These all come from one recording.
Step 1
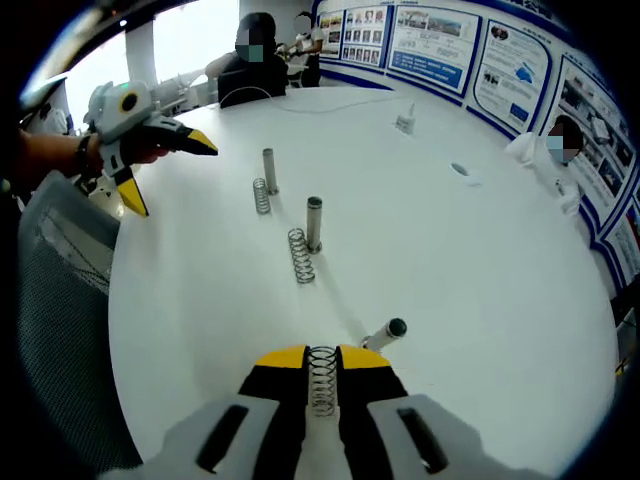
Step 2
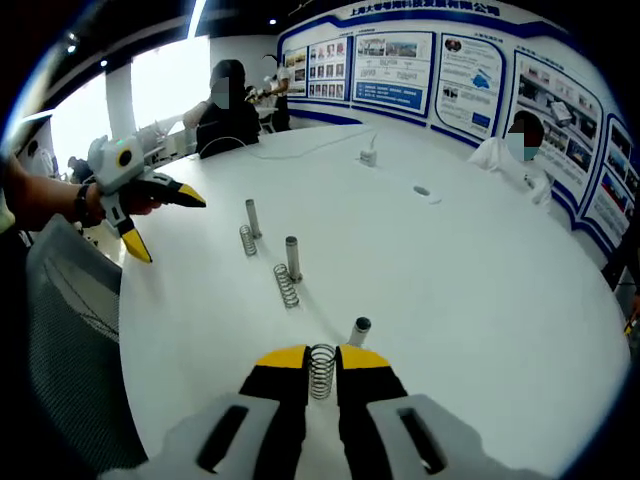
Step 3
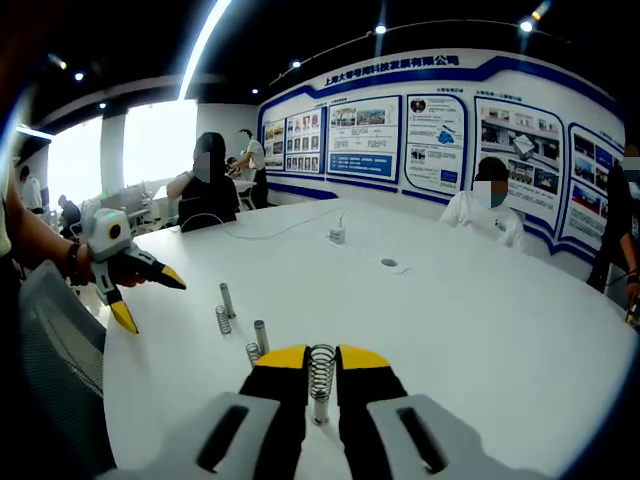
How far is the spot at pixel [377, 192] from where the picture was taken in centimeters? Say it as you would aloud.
Two hundred forty-six centimetres.
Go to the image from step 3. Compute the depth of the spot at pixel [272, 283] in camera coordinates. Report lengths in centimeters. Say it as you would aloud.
Thirty-nine centimetres.
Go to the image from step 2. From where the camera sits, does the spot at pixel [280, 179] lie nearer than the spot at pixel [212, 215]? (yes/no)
No.
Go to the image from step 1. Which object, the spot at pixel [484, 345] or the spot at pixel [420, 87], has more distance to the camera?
The spot at pixel [420, 87].
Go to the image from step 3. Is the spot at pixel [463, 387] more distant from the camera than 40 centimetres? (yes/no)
No.
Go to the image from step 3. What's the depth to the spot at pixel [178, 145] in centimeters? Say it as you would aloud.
Three hundred twenty-four centimetres.
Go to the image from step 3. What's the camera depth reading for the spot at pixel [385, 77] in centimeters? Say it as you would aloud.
One hundred eighty-two centimetres.
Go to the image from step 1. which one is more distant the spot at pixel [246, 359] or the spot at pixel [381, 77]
The spot at pixel [381, 77].
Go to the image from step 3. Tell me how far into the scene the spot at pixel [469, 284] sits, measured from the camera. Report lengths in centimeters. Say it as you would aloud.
Thirty-nine centimetres.
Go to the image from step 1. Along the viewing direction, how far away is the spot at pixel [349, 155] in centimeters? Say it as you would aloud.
Thirty-two centimetres.
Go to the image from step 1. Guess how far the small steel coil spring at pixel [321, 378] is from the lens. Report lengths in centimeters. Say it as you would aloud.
Thirteen centimetres.
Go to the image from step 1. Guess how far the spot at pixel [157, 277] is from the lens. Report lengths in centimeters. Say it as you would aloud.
Seventeen centimetres.
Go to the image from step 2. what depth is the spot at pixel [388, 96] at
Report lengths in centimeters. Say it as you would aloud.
One hundred ninety-five centimetres.
